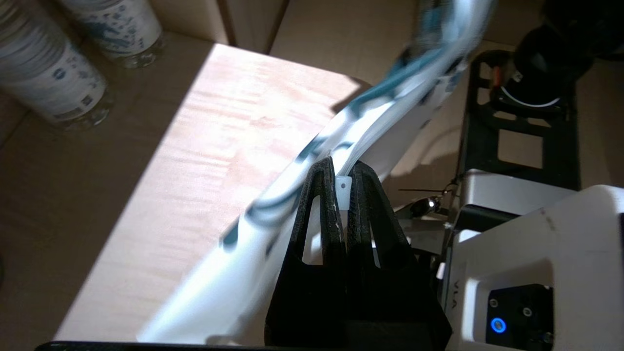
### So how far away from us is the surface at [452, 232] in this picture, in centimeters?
Maybe 41.4 cm.

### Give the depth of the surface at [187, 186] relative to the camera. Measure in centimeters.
30.4 cm or so.

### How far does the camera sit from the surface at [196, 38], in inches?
It's 14.8 in away.

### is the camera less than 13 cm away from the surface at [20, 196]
nope

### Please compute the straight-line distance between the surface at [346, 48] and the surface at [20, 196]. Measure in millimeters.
Straight line: 1377 mm.

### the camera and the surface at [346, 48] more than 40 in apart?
yep

